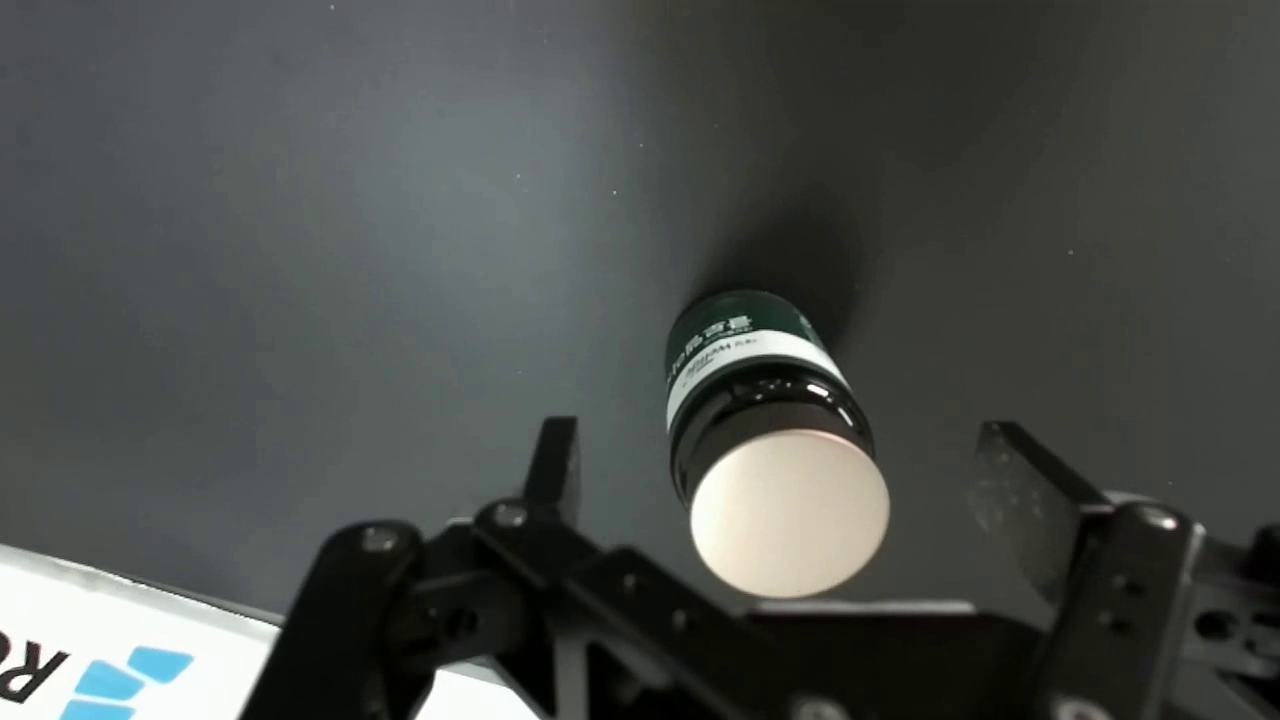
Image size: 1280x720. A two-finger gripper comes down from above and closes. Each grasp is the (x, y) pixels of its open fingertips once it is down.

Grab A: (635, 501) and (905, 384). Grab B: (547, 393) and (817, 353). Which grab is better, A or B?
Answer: A

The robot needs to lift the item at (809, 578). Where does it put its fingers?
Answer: [[640, 487], [904, 418]]

